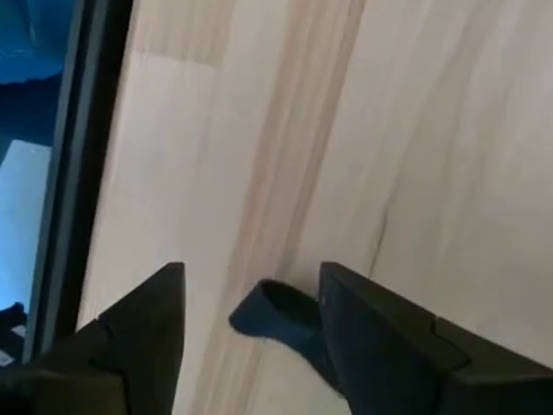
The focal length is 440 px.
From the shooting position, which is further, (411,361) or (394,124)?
(394,124)

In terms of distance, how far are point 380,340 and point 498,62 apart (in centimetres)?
9.7

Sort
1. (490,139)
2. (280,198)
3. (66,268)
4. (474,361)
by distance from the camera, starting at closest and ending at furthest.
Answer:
(474,361), (490,139), (280,198), (66,268)

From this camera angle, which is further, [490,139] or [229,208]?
[229,208]

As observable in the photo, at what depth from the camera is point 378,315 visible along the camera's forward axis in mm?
80

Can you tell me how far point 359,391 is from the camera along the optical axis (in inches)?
3.46

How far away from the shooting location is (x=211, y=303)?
0.571 ft

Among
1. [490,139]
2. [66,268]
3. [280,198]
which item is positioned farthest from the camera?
[66,268]

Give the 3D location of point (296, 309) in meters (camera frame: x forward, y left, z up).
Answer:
(0.146, -0.006, -0.033)

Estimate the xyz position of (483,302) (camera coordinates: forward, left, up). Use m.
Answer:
(0.143, -0.062, -0.029)

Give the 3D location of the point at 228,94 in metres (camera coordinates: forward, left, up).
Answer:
(0.164, 0.019, 0.042)

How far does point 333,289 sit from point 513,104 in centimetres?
8.1

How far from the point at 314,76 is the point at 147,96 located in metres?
0.070

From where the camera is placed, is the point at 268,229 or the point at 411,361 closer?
the point at 411,361

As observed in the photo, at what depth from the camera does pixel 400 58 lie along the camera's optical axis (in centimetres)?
14.4

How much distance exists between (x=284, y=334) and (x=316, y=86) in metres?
0.084

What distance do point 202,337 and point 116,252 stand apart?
5.4 cm

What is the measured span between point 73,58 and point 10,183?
3.836ft

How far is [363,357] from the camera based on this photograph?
86 millimetres

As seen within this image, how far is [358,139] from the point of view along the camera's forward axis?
0.150 meters

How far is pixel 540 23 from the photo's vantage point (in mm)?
132

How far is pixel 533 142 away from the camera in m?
0.135

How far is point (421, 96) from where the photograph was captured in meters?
0.143
